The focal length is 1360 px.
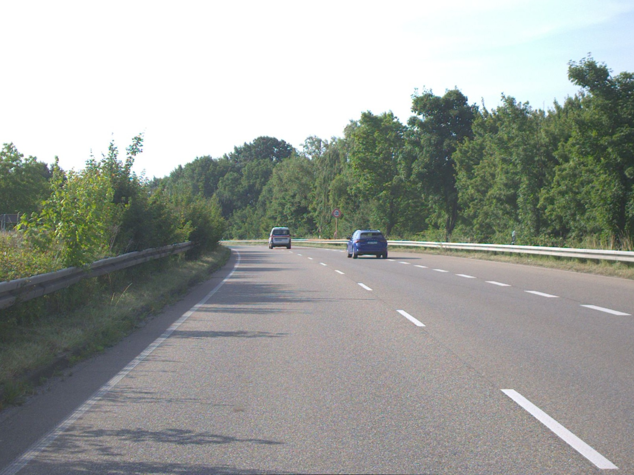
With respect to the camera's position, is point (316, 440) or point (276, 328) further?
point (276, 328)

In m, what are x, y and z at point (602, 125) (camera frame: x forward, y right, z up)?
(48.38, 10.18, 3.96)

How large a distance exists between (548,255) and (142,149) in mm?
29993

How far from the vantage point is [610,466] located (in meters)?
8.79

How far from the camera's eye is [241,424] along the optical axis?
10.6 m

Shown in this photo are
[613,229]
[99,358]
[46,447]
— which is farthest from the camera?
[613,229]

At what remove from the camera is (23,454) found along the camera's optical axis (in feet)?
30.6

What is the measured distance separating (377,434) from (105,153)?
795 inches

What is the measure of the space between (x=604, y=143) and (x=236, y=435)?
40650 millimetres

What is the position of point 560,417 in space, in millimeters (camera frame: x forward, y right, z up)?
(11023, 1976, -1450)

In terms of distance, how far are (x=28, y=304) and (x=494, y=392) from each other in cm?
562

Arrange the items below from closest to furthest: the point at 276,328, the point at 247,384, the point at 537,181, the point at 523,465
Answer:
the point at 523,465
the point at 247,384
the point at 276,328
the point at 537,181

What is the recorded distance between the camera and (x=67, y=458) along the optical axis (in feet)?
30.0

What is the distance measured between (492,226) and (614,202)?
88.8 ft

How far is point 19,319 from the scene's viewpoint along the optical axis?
15581mm

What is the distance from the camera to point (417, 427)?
10531mm

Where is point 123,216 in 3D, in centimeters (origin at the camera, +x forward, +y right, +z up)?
(2506, -358, 38)

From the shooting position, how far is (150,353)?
16.7m

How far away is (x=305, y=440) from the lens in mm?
9940

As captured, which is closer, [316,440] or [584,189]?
[316,440]

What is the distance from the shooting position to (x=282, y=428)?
1049 cm

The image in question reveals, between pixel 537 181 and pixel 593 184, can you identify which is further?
pixel 537 181

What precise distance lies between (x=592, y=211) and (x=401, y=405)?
46097mm
